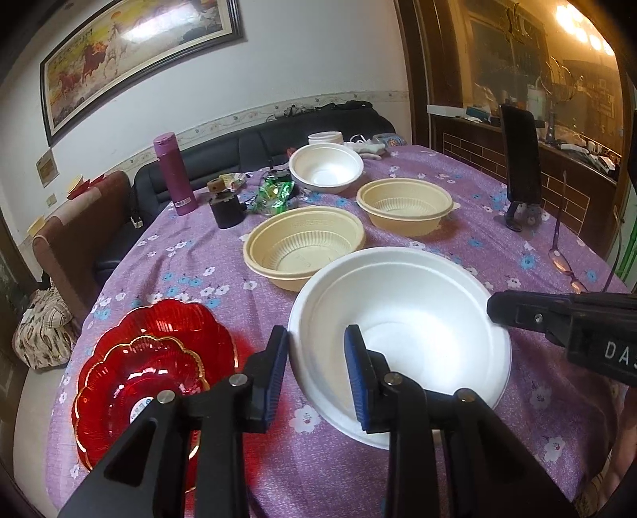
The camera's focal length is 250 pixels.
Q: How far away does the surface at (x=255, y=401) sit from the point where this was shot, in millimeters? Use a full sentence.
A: The surface at (x=255, y=401) is at a depth of 71mm.
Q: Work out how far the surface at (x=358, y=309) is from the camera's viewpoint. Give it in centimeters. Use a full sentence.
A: The surface at (x=358, y=309) sits 16.0cm from the camera.
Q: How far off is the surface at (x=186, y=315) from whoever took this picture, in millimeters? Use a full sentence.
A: Looking through the camera, the surface at (x=186, y=315) is about 212mm away.
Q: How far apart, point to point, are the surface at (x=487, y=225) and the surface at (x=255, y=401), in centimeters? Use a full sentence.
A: The surface at (x=487, y=225) and the surface at (x=255, y=401) are 39.1cm apart.
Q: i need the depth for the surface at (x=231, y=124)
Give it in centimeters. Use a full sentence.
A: The camera sees the surface at (x=231, y=124) at a depth of 144.8cm.
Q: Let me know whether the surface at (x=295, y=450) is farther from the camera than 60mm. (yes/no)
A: Yes.
